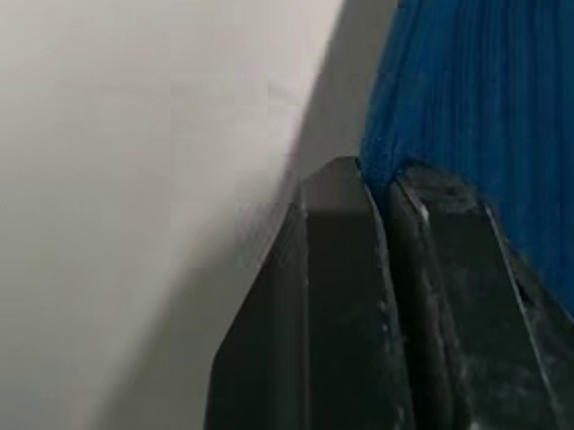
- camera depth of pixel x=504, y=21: 117 mm.
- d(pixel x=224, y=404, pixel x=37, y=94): 64 mm.
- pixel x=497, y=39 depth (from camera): 115 mm.
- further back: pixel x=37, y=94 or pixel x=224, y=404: Pixel x=37, y=94.
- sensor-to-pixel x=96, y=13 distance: 116 mm.
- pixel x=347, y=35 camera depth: 126 mm.
